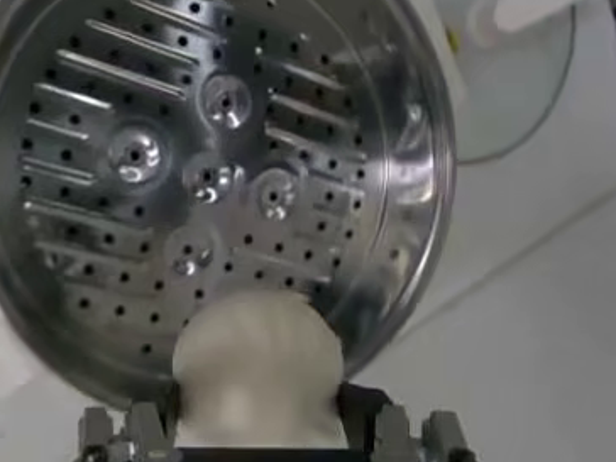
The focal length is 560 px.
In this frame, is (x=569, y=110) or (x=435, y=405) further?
(x=569, y=110)

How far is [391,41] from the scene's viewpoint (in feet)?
1.23

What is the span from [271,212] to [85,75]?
0.15m

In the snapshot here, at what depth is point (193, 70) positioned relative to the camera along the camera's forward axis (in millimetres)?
366

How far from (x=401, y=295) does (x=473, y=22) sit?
34.3 cm

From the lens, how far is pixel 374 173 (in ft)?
1.40

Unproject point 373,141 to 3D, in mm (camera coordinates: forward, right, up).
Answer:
(425, 46, 66)

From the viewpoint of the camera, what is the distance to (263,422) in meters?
0.21

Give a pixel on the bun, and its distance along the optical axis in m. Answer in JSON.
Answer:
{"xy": [256, 366], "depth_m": 0.211}

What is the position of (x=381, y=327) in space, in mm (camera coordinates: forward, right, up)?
(362, 46, -62)

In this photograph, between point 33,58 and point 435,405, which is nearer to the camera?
point 33,58

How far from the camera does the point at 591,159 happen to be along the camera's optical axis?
723mm

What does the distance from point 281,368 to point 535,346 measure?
0.54m

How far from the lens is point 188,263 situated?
38.0 centimetres

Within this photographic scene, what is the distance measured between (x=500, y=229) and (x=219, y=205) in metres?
0.41

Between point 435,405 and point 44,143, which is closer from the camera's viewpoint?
point 44,143

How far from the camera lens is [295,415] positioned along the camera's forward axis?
210mm

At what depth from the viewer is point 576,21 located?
69.0 cm
